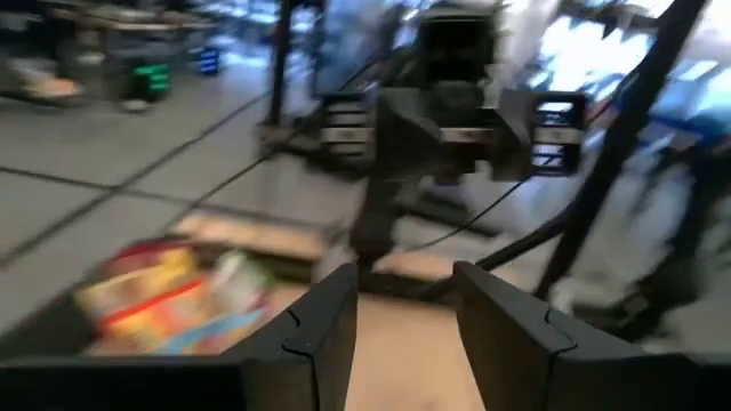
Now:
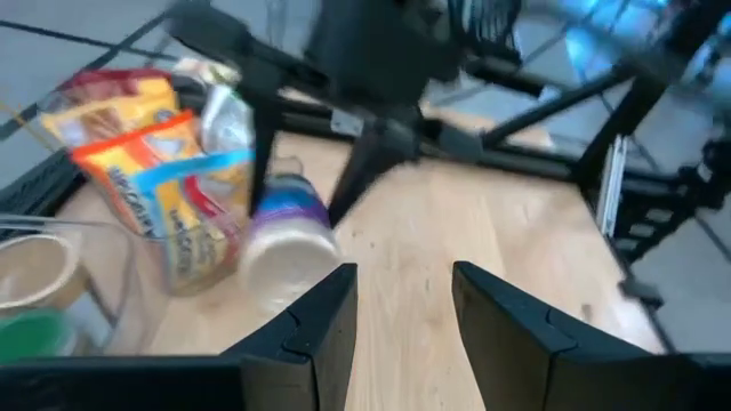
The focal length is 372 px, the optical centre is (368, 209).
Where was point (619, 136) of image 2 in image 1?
[559, 279]
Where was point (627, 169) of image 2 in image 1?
[576, 305]
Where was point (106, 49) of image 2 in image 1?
[104, 191]
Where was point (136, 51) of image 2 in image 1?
[130, 194]
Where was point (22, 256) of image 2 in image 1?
out of view
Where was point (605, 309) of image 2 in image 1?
out of view
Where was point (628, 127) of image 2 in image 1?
[564, 272]
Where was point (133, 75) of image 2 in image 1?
[159, 247]
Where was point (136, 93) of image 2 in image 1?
[161, 262]
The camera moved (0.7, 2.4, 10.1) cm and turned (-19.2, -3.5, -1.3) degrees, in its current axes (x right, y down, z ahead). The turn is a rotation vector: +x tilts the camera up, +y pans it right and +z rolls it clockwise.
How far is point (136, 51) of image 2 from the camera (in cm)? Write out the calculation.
Same point in image 1: (130, 194)
Lens distortion: small
Corrected for the turn = (130, 194) rotated by (19.2, 3.5, 1.3) degrees = (147, 60)
Disparity in x = 147 - 136 = 11 px
Pixels from centre = 147 - 368 = -221 px
Depth = (focal length × move right - pixels from centre × move ahead) / disparity = (372 × 0.7 - (-221) × 10.1) / 11 = (260.4 - (-2232.1)) / 11 = 2492.5 / 11 = 226.6 cm
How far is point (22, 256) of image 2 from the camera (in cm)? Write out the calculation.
Same point in image 1: out of view, so can't triangulate
Estimated depth ≈ 25.1 cm
